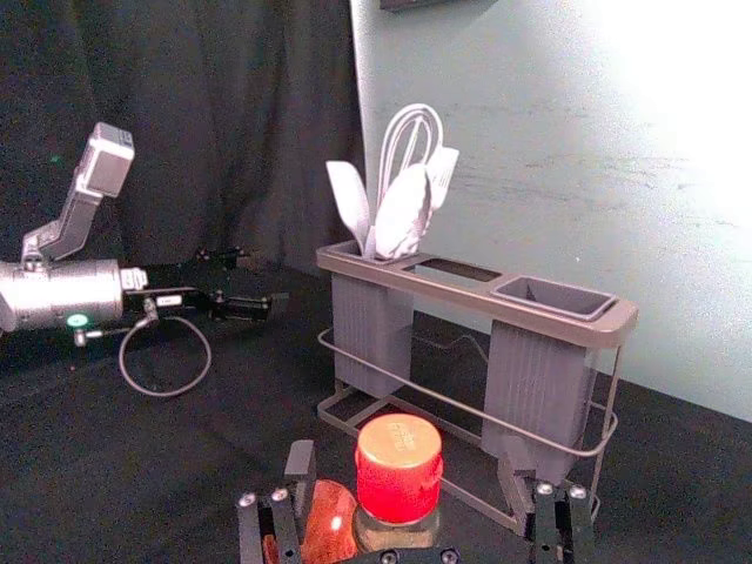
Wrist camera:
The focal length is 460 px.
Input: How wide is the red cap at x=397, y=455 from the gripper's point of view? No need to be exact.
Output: 0.03 m
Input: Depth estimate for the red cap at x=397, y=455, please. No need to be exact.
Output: 0.15 m
